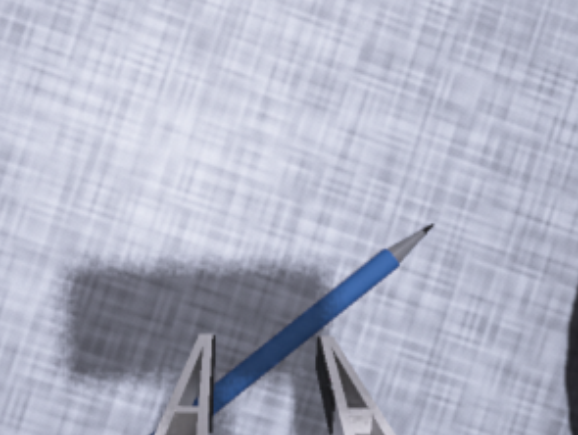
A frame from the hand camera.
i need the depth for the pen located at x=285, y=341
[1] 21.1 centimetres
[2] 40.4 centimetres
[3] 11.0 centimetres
1

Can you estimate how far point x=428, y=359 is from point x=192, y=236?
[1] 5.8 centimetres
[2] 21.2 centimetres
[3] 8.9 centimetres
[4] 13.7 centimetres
3

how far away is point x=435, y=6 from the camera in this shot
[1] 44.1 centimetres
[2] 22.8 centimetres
2

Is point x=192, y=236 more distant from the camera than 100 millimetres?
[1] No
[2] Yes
2

